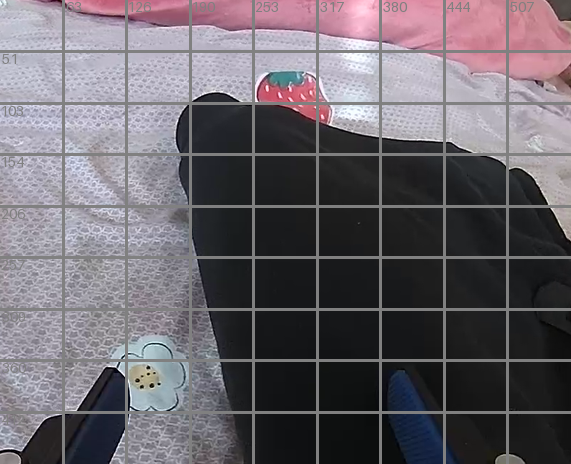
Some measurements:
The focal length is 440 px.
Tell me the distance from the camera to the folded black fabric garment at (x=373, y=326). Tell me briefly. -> Maybe 13.4 cm.
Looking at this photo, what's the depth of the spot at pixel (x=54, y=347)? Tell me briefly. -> Estimated at 16.0 cm.
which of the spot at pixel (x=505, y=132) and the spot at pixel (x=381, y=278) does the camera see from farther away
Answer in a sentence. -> The spot at pixel (x=505, y=132) is farther.
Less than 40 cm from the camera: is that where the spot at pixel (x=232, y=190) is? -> Yes.
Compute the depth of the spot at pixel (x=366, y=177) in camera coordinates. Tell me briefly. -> Somewhere near 19.0 cm.
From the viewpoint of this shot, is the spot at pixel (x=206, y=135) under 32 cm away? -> Yes.
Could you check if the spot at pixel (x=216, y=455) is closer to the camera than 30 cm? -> Yes.
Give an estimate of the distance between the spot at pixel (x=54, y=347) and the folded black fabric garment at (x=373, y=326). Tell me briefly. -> ~12.7 cm
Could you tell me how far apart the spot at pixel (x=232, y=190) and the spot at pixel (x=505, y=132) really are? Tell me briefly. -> roughly 34.3 cm
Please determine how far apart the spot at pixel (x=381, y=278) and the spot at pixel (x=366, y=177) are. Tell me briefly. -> Best guess: 5.9 cm.
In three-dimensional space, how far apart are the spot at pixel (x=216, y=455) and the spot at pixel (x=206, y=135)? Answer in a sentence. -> That's roughly 14.7 cm.
